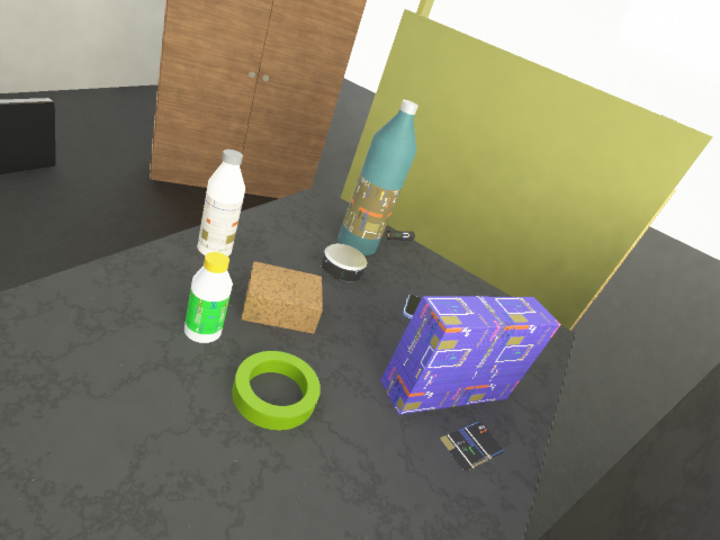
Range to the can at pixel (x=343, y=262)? ~869mm
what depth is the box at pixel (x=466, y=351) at ~620mm
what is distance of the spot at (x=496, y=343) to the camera ~638mm
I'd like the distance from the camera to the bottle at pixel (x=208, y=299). ~606mm
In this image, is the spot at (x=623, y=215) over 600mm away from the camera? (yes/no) yes
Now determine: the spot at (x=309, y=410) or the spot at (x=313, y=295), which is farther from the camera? the spot at (x=313, y=295)
